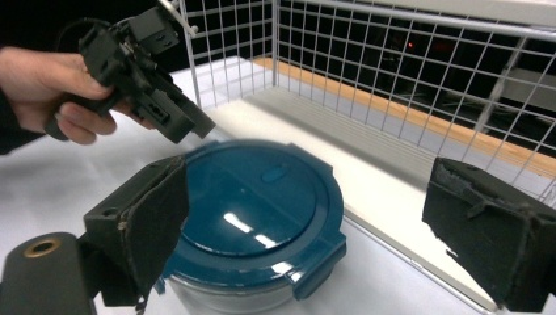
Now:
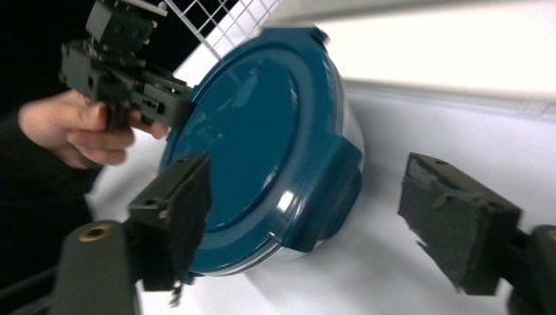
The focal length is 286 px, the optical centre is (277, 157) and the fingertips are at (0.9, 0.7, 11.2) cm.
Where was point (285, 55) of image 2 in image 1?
[311, 174]
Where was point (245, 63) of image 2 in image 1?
[277, 156]
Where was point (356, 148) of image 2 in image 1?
[345, 250]
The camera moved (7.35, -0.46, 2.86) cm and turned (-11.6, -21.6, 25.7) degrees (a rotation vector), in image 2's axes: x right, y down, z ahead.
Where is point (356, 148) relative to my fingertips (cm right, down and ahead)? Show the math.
In image 1: (345, 250)
Lens distortion: small
Without the rotation = (345, 250) rotated by (11.6, 21.6, -25.7) degrees = (497, 132)
Shift in x = 497 − 356 = 141 px
Pixels from centre = 497 − 277 = 220 px
Depth = (focal length × move right − pixels from centre × move ahead) ÷ shift = (286 × 7.35 − 220 × 2.86) ÷ 141 = (2102.1 − 629.2) ÷ 141 = 1472.9 ÷ 141 = 10.4 cm
Right of the camera = (x − centre x) × depth ÷ focal length = (356 − 277) × 10.4 ÷ 286 = 2.9 cm
Down from the camera = (y − centre y) × depth ÷ focal length = (148 − 157) × 10.4 ÷ 286 = -0.3 cm
From the fingertips = (right, down, depth) − fingertips = (2.9, -0.3, 10.4) − (0.9, 0.7, 11.2) = (2.0, -1.0, -0.8) cm
Between the fingers? maybe
